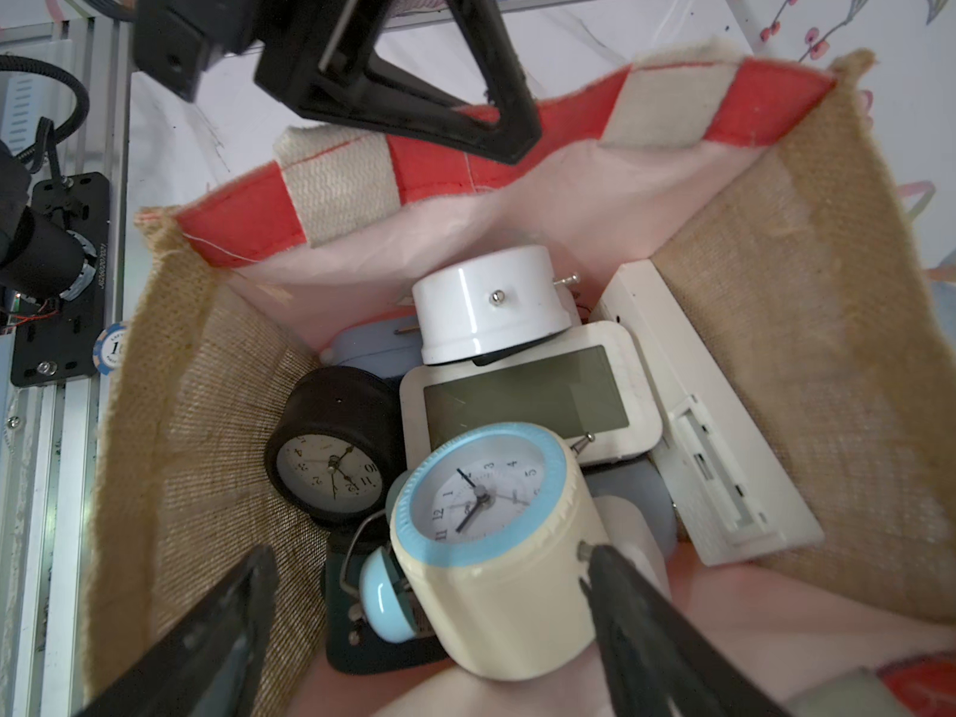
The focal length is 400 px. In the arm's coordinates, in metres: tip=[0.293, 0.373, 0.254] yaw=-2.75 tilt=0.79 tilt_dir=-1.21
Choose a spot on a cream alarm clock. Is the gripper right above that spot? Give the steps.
Cream alarm clock: pixel (492, 559)
Spot straight below the gripper: (428, 544)
Offset right in the picture ≈ 0.020 m
Offset up in the picture ≈ -0.003 m
Picture right, in the arm's axes = (cos(yaw), sin(yaw)) = (cos(-2.75), sin(-2.75)) = (-0.924, -0.382)
Picture up, in the arm's axes = (-sin(yaw), cos(yaw)) = (0.382, -0.924)
Move = offset right × picture right + offset up × picture up = 0.020 × (-0.924, -0.382) + (-0.003) × (0.382, -0.924) = (-0.020, -0.005) m
New position = tip + move = (0.293, 0.373) + (-0.020, -0.005) = (0.273, 0.368) m
Distance to move = √((-0.020)² + (-0.005)²) = 0.021 m
Lined up (within 0.02 m)? 0.021 ≥ 0.02, so no
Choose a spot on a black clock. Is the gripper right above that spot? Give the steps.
Black clock: pixel (333, 463)
Spot straight below the gripper: (428, 544)
Offset right in the picture ≈ -0.055 m
Offset up in the picture ≈ 0.031 m
Picture right, in the arm's axes = (cos(yaw), sin(yaw)) = (cos(-2.75), sin(-2.75)) = (-0.924, -0.382)
Picture up, in the arm's axes = (-sin(yaw), cos(yaw)) = (0.382, -0.924)
Move = offset right × picture right + offset up × picture up = -0.055 × (-0.924, -0.382) + 0.031 × (0.382, -0.924) = (0.063, -0.008) m
New position = tip + move = (0.293, 0.373) + (0.063, -0.008) = (0.356, 0.365) m
Distance to move = √(0.063² + (-0.008)²) = 0.064 m
Lined up (within 0.02 m)? 0.064 ≥ 0.02, so no
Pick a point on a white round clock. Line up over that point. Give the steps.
White round clock: pixel (492, 305)
Spot straight below the gripper: (428, 544)
Offset right in the picture ≈ 0.030 m
Offset up in the picture ≈ 0.096 m
Picture right, in the arm's axes = (cos(yaw), sin(yaw)) = (cos(-2.75), sin(-2.75)) = (-0.924, -0.382)
Picture up, in the arm's axes = (-sin(yaw), cos(yaw)) = (0.382, -0.924)
Move = offset right × picture right + offset up × picture up = 0.030 × (-0.924, -0.382) + 0.096 × (0.382, -0.924) = (0.009, -0.100) m
New position = tip + move = (0.293, 0.373) + (0.009, -0.100) = (0.302, 0.273) m
Distance to move = √(0.009² + (-0.100)²) = 0.100 m
Lined up before the move (within 0.02 m)? 0.100 ≥ 0.02, so no
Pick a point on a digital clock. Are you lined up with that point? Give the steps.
Digital clock: pixel (527, 397)
Spot straight below the gripper: (428, 544)
Offset right in the picture ≈ 0.055 m
Offset up in the picture ≈ 0.064 m
Picture right, in the arm's axes = (cos(yaw), sin(yaw)) = (cos(-2.75), sin(-2.75)) = (-0.924, -0.382)
Picture up, in the arm's axes = (-sin(yaw), cos(yaw)) = (0.382, -0.924)
Move = offset right × picture right + offset up × picture up = 0.055 × (-0.924, -0.382) + 0.064 × (0.382, -0.924) = (-0.026, -0.080) m
New position = tip + move = (0.293, 0.373) + (-0.026, -0.080) = (0.267, 0.293) m
Distance to move = √((-0.026)² + (-0.080)²) = 0.084 m
Lined up (within 0.02 m)? 0.084 ≥ 0.02, so no
